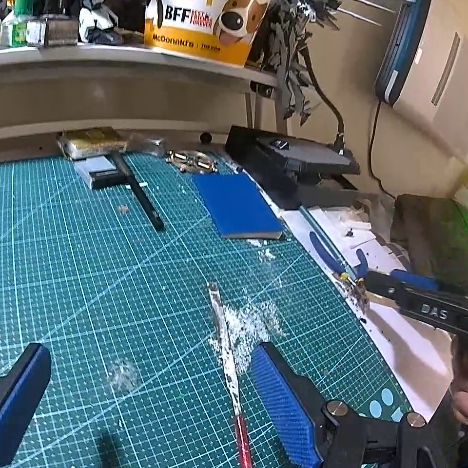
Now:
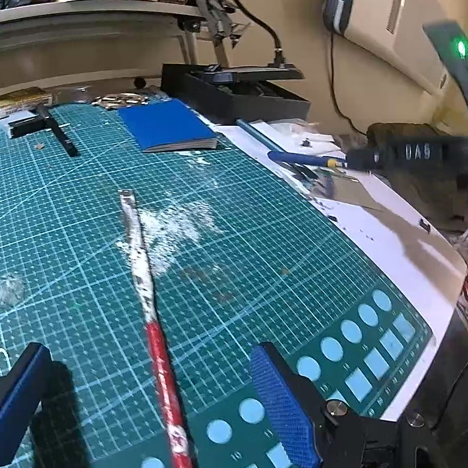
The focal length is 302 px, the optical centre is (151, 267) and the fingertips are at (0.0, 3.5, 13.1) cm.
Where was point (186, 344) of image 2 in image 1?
[258, 430]
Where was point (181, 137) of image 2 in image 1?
[253, 229]
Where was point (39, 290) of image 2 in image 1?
[150, 379]
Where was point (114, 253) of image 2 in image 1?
[207, 349]
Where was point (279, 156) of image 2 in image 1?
[332, 263]
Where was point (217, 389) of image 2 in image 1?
[275, 461]
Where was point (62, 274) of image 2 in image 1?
[168, 366]
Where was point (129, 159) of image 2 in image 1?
[210, 244]
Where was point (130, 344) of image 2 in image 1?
[222, 429]
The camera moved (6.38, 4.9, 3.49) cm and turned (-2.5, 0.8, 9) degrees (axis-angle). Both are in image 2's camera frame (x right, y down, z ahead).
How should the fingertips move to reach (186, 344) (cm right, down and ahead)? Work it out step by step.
In image 1: (258, 430)
Lens distortion: too large to triangulate
Depth by eye ≈ 13.2 cm
Right of the camera ≈ 1.6 cm
Down from the camera ≈ 3.5 cm
From the fingertips = (right, down, depth) - fingertips = (1.6, 3.5, 13.2) - (0.0, 3.5, 13.1) = (1.6, 0.0, 0.1) cm
Between the fingers? yes
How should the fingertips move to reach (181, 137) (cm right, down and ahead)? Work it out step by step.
In image 1: (253, 229)
Lens distortion: too large to triangulate
Depth by eye ≈ 25.8 cm
Right of the camera ≈ 2.7 cm
Down from the camera ≈ -11.9 cm
From the fingertips = (right, down, depth) - fingertips = (2.7, -11.9, 25.8) - (0.0, 3.5, 13.1) = (2.7, -15.4, 12.7) cm
Between the fingers? no
